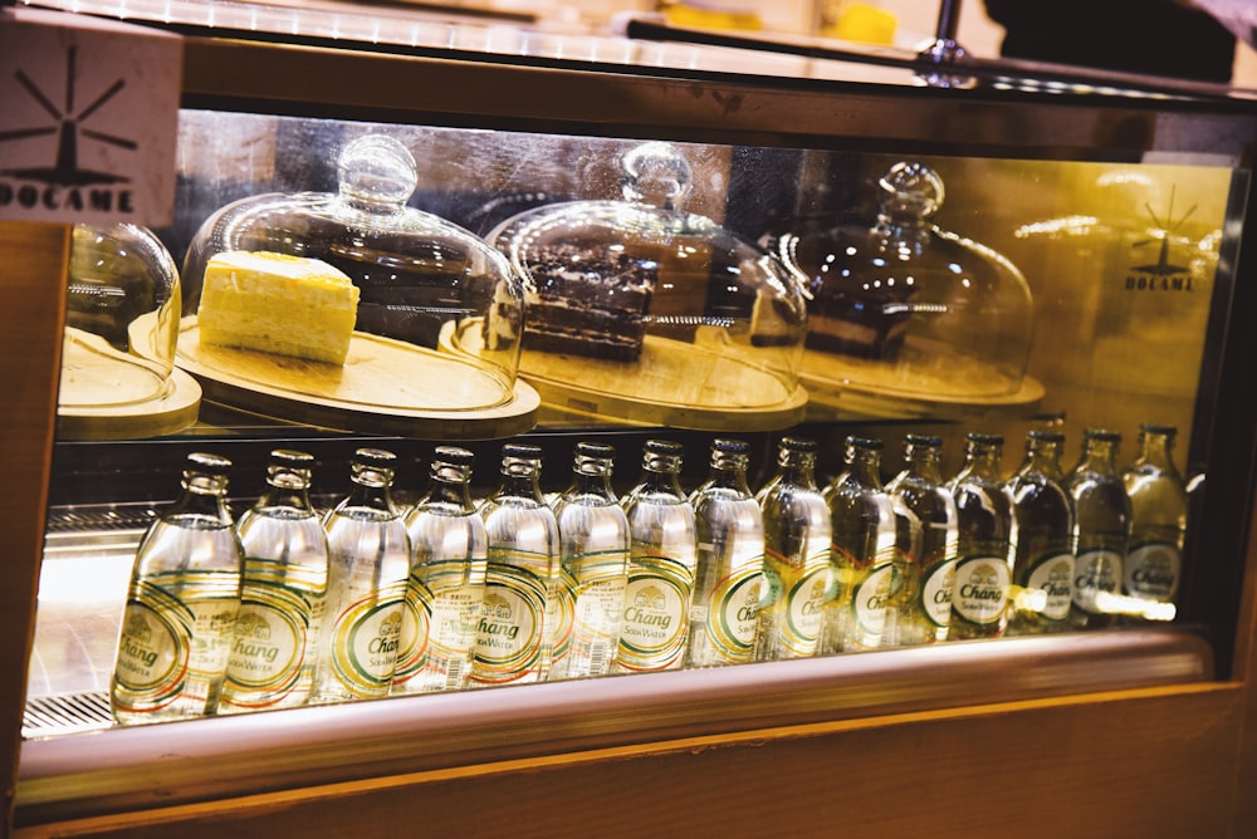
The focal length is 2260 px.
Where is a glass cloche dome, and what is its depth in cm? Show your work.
Pixel: (377, 307)
Edge pixels: (186, 259), (518, 357)
Size in the image = sqrt((518 - 186)^2 + (357 - 259)^2) = 346 px
Real size: about 25.2 cm
Depth = focal length * real size / size in the image = 2260 * 25.2 / 346 = 164.6 cm
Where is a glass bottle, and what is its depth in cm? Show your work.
Pixel: (180, 603)
Edge pixels: (155, 721), (213, 455)
Size in the image = sqrt((213 - 155)^2 + (721 - 455)^2) = 272 px
Real size: about 18.5 cm
Depth = focal length * real size / size in the image = 2260 * 18.5 / 272 = 153.7 cm
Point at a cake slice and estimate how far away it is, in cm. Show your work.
Pixel: (278, 305)
Edge pixels: (201, 292), (356, 318)
Size in the image = sqrt((356 - 201)^2 + (318 - 292)^2) = 157 px
Real size: about 11.4 cm
Depth = focal length * real size / size in the image = 2260 * 11.4 / 157 = 164.1 cm
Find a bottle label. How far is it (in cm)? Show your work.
Pixel: (510, 626)
Edge pixels: (504, 682), (518, 565)
Size in the image = sqrt((518 - 504)^2 + (682 - 565)^2) = 118 px
Real size: about 8.7 cm
Depth = focal length * real size / size in the image = 2260 * 8.7 / 118 = 166.6 cm
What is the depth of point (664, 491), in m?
1.740
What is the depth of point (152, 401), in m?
1.549
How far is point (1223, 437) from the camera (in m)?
1.915
